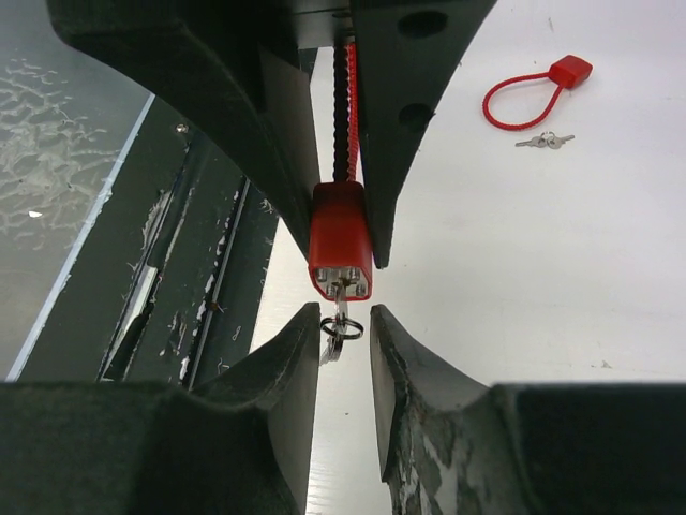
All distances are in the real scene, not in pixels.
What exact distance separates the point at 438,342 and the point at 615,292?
15.6 centimetres

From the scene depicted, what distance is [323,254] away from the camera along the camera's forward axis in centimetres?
12.7

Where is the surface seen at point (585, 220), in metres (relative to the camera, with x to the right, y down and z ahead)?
(0.216, -0.038, 0.376)

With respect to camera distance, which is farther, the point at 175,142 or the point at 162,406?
the point at 175,142

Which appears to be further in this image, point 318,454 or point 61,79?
point 61,79

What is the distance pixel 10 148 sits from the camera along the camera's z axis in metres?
0.417

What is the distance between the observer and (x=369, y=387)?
0.996 ft

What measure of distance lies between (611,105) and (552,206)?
167 millimetres

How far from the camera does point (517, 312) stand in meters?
0.332

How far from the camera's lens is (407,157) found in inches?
4.25

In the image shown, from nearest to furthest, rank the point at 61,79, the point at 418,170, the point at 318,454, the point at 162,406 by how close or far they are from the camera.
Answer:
the point at 162,406 < the point at 318,454 < the point at 418,170 < the point at 61,79

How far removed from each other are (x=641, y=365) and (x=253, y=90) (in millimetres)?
346

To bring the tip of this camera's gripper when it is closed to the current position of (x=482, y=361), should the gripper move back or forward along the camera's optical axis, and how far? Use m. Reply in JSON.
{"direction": "forward", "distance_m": 0.164}

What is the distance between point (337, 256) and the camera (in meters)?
0.126

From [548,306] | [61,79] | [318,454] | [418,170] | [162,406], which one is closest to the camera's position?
[162,406]

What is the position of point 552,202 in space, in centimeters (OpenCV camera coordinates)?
(19.1, -5.6, 38.7)

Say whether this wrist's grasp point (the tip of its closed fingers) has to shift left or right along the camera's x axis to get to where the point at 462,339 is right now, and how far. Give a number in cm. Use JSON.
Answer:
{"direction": "right", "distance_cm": 8.9}

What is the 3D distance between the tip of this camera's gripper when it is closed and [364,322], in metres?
0.182

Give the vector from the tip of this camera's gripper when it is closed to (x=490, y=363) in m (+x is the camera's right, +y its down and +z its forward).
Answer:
(0.108, 0.057, 0.163)

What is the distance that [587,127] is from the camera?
43.5 centimetres

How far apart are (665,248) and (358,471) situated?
1.050 feet

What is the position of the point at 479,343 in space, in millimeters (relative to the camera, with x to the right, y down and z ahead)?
(101, 62, 320)

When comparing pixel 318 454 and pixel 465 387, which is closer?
pixel 465 387

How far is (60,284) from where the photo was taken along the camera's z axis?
0.341m

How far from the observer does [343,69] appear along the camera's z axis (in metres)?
0.142

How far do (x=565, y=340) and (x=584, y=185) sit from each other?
164 mm

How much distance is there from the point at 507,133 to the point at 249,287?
301mm
